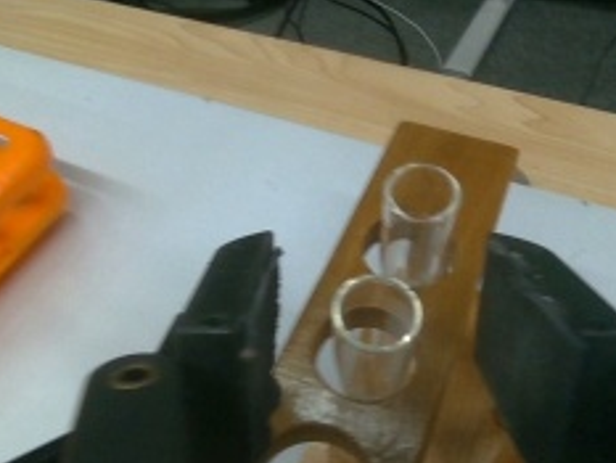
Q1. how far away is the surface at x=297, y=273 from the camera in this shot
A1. Around 24.0 cm.

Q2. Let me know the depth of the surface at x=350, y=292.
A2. Depth: 9.1 cm.

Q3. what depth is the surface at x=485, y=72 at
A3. The surface at x=485, y=72 sits about 136.4 cm away.

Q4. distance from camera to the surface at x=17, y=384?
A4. It's about 21.4 cm away.

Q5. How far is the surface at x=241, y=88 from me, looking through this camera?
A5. Close to 36.0 cm.

